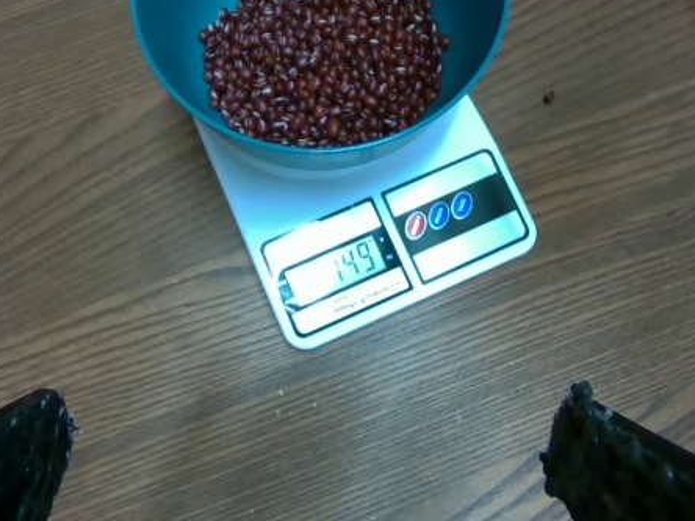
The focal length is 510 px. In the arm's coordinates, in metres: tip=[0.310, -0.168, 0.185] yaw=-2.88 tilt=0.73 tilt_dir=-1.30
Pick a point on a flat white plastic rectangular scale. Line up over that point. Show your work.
Flat white plastic rectangular scale: pixel (395, 247)
Going straight down, the gripper lands at: (320, 396)
Gap right in the picture ≈ 0.041 m
Gap up in the picture ≈ 0.079 m
Picture right, in the arm's axes = (cos(yaw), sin(yaw)) = (cos(-2.88), sin(-2.88)) = (-0.966, -0.259)
Picture up, in the arm's axes = (-sin(yaw), cos(yaw)) = (0.259, -0.966)
Move = gap right × picture right + gap up × picture up = 0.041 × (-0.966, -0.259) + 0.079 × (0.259, -0.966) = (-0.019, -0.087) m
New position = tip + move = (0.310, -0.168) + (-0.019, -0.087) = (0.291, -0.255) m
Distance to move = √((-0.019)² + (-0.087)²) = 0.089 m
Lined up to begin with (within 0.02 m)? 0.089 ≥ 0.02, so no
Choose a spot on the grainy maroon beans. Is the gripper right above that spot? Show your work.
Grainy maroon beans: pixel (324, 44)
Going straight down, the gripper lands at: (320, 396)
Gap right in the picture ≈ 0.002 m
Gap up in the picture ≈ 0.178 m
Picture right, in the arm's axes = (cos(yaw), sin(yaw)) = (cos(-2.88), sin(-2.88)) = (-0.966, -0.259)
Picture up, in the arm's axes = (-sin(yaw), cos(yaw)) = (0.259, -0.966)
Move = gap right × picture right + gap up × picture up = 0.002 × (-0.966, -0.259) + 0.178 × (0.259, -0.966) = (0.044, -0.172) m
New position = tip + move = (0.310, -0.168) + (0.044, -0.172) = (0.354, -0.340) m
Distance to move = √(0.044² + (-0.172)²) = 0.178 m
Lined up (within 0.02 m)? 0.178 ≥ 0.02, so no
